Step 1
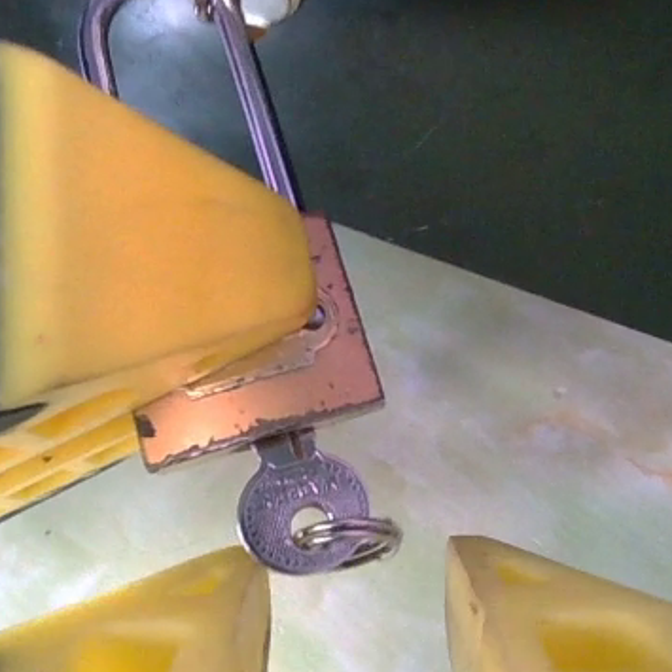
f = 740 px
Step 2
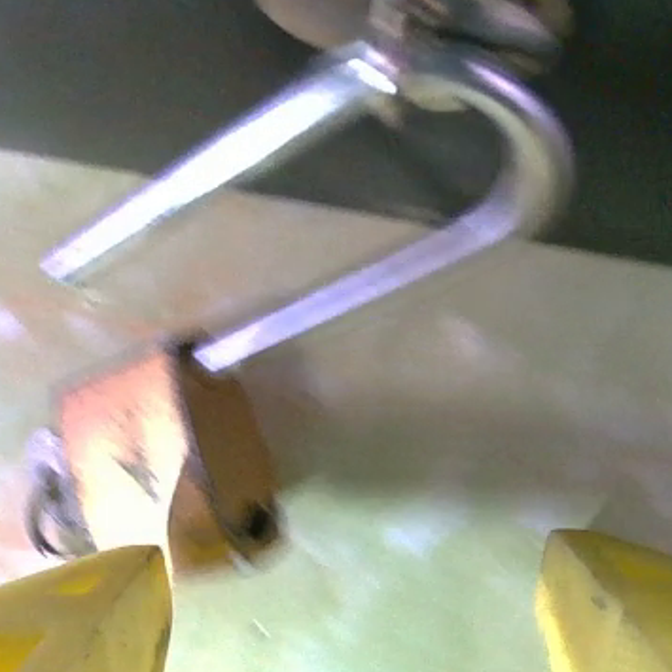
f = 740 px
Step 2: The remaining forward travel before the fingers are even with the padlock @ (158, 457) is 5 mm.
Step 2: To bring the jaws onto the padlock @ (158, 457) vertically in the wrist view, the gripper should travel 14 mm up.
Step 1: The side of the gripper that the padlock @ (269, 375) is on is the left.
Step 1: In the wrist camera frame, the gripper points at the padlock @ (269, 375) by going up.
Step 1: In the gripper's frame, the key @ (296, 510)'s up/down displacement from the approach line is 9 mm up.
